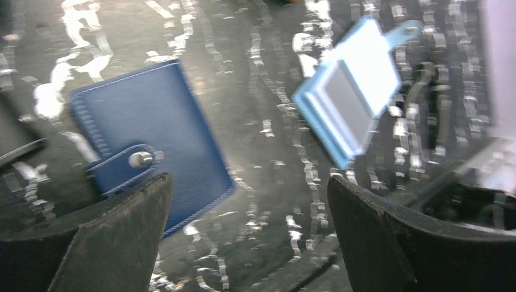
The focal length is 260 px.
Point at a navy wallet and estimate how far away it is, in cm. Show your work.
Position in the image: (137, 112)
Edges: (93, 176), (207, 124)
Size in the image = sqrt((207 - 93)^2 + (176 - 124)^2) = 125 px
True size ≈ 7.8 cm
Depth = focal length * true size / size in the image = 260 * 7.8 / 125 = 16.2 cm
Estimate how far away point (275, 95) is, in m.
0.247
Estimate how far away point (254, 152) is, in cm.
23.4
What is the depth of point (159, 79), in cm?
17.1
